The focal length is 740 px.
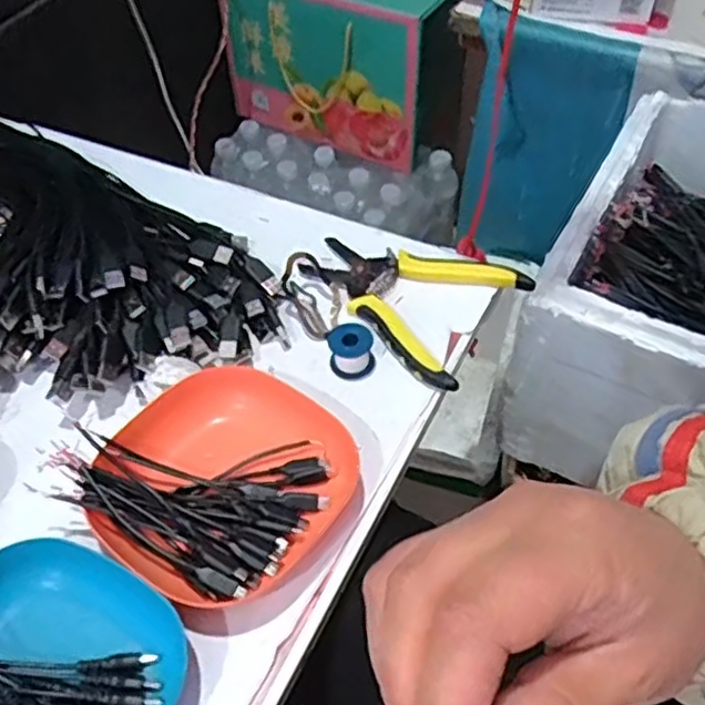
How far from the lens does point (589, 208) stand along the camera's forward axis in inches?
24.97

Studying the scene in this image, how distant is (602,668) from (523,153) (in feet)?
2.422

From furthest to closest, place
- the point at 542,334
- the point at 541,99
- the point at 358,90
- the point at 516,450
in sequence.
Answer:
the point at 358,90 → the point at 541,99 → the point at 516,450 → the point at 542,334

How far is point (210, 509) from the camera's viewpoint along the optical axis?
0.419m

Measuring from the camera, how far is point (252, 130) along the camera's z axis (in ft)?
3.818

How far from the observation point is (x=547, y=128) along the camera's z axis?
823 millimetres

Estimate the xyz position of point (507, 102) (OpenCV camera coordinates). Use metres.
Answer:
(0.172, -0.277, 0.815)

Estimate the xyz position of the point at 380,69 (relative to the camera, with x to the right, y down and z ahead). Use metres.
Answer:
(0.038, -0.378, 0.982)

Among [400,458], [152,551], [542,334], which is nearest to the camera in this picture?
[152,551]

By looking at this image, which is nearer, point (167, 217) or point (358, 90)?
point (167, 217)

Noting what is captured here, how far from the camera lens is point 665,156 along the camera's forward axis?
0.720 metres

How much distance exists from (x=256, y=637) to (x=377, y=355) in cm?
20.2

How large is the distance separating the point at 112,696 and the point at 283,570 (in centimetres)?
10.4

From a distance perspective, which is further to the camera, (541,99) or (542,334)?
(541,99)

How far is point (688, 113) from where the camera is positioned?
717 mm

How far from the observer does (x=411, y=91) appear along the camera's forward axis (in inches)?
39.15

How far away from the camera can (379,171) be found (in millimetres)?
1077

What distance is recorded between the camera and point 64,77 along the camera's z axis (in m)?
0.836

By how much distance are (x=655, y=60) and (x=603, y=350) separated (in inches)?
13.20

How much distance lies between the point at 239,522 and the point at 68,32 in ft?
2.218

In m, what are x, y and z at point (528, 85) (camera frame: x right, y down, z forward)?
(0.189, -0.286, 0.789)

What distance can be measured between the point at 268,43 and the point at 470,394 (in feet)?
1.894

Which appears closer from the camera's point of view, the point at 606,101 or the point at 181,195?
the point at 181,195
